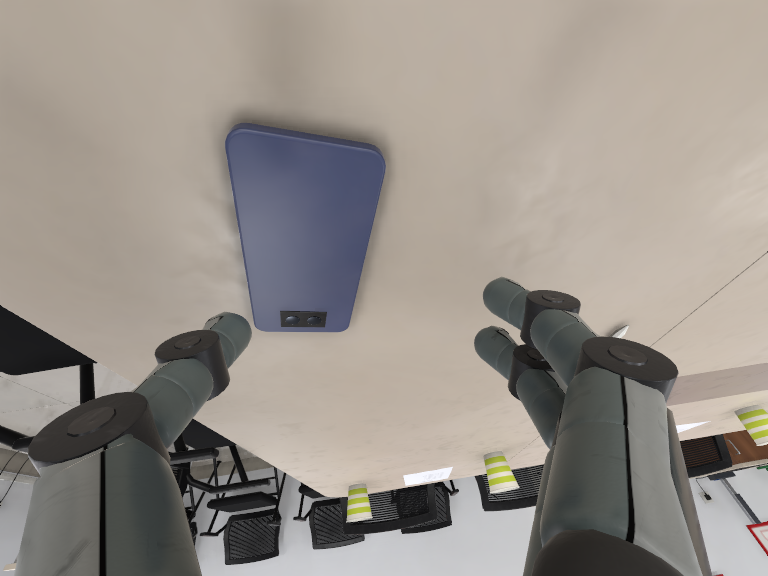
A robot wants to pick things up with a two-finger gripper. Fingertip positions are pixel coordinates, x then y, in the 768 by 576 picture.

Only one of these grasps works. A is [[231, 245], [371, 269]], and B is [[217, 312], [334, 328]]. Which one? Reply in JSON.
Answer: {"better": "A", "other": "slips"}

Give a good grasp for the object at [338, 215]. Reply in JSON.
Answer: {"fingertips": [[229, 250], [374, 260]]}

